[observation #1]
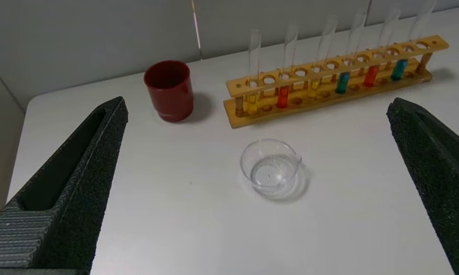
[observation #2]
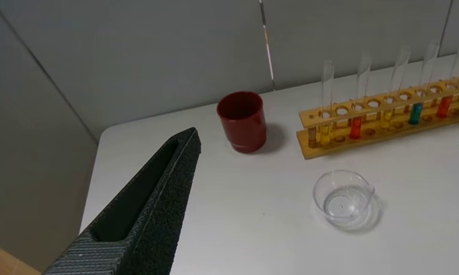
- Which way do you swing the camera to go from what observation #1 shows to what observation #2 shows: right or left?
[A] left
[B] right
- A
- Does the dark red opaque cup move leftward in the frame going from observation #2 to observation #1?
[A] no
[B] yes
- B
